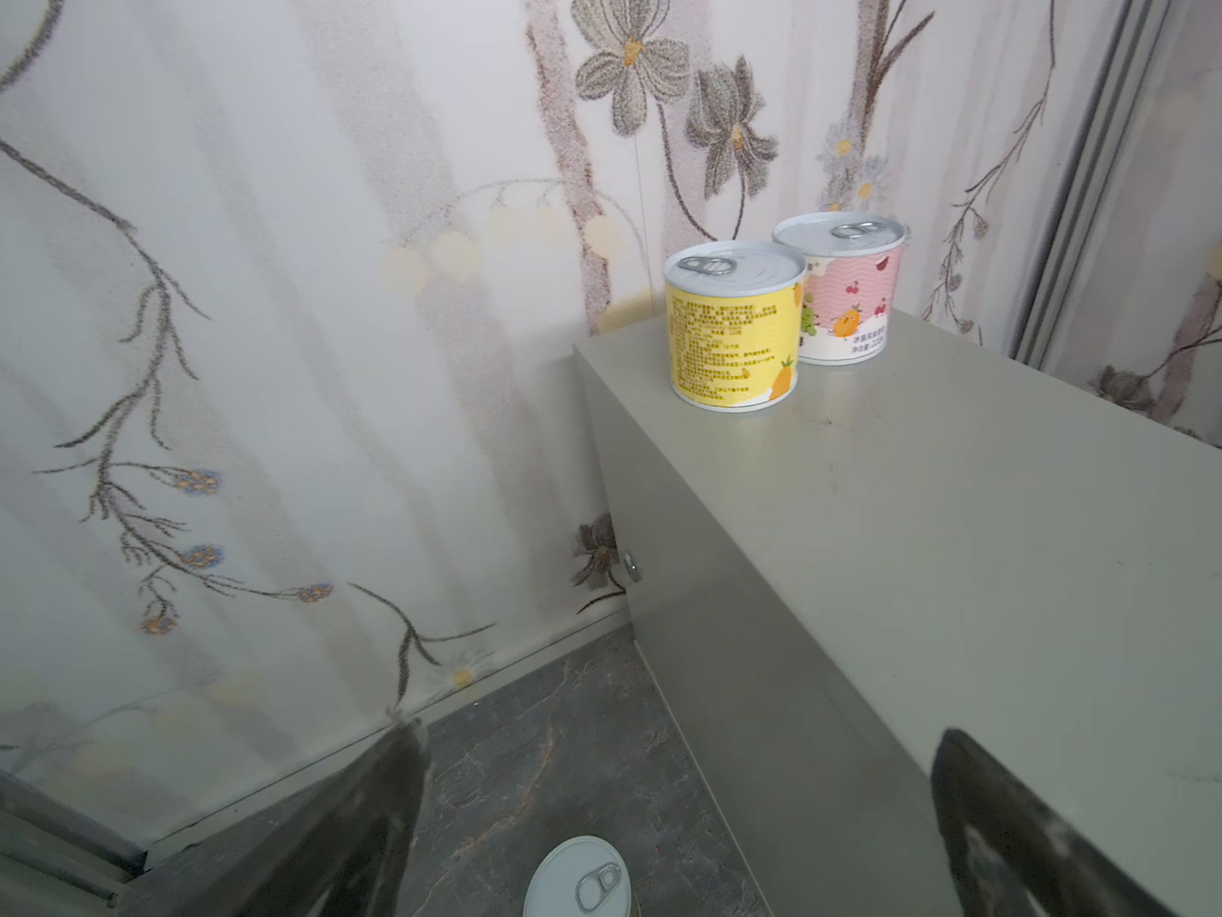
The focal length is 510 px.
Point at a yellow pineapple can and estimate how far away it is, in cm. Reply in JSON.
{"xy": [732, 297], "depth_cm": 24.0}
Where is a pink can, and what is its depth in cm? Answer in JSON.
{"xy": [849, 246], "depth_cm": 28.3}
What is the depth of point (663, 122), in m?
0.411
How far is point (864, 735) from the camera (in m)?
0.163
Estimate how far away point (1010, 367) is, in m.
0.288
